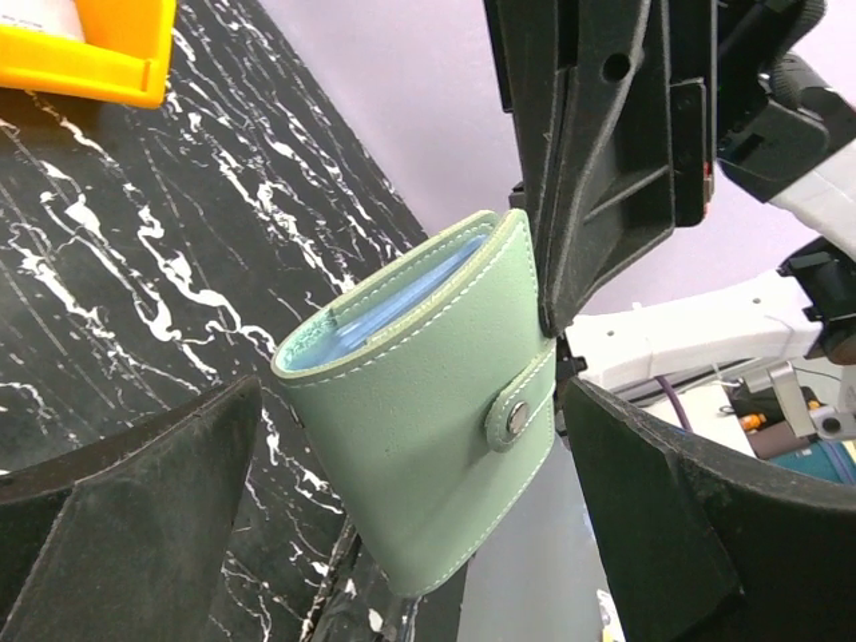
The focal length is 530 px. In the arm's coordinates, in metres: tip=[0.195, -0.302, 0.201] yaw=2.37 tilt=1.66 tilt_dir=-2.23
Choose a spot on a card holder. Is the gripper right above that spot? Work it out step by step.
Card holder: at (420, 380)
Where the gripper would land: (411, 389)
Gap right in the picture ≈ -0.016 m
Gap up in the picture ≈ -0.017 m
Picture right, in the arm's axes = (cos(yaw), sin(yaw)) = (cos(2.37), sin(2.37)) = (-0.717, 0.697)
Picture up, in the arm's axes = (-sin(yaw), cos(yaw)) = (-0.697, -0.717)
Move = gap right × picture right + gap up × picture up = -0.016 × (-0.717, 0.697) + (-0.017) × (-0.697, -0.717) = (0.023, 0.001) m
New position = tip + move = (0.195, -0.302) + (0.023, 0.001) = (0.218, -0.301) m
Length of the move = √(0.023² + 0.001²) = 0.023 m
Lined up (within 0.02 m)? 0.023 ≥ 0.02, so no
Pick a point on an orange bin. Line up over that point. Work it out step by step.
Orange bin: at (121, 66)
Where the gripper would land: (411, 389)
Gap right in the picture ≈ -0.126 m
Gap up in the picture ≈ 0.240 m
Picture right, in the arm's axes = (cos(yaw), sin(yaw)) = (cos(2.37), sin(2.37)) = (-0.717, 0.697)
Picture up, in the arm's axes = (-sin(yaw), cos(yaw)) = (-0.697, -0.717)
Move = gap right × picture right + gap up × picture up = -0.126 × (-0.717, 0.697) + 0.240 × (-0.697, -0.717) = (-0.077, -0.260) m
New position = tip + move = (0.195, -0.302) + (-0.077, -0.260) = (0.118, -0.562) m
Length of the move = √((-0.077)² + (-0.260)²) = 0.271 m
Lined up before moving (within 0.02 m)? 0.271 ≥ 0.02, so no
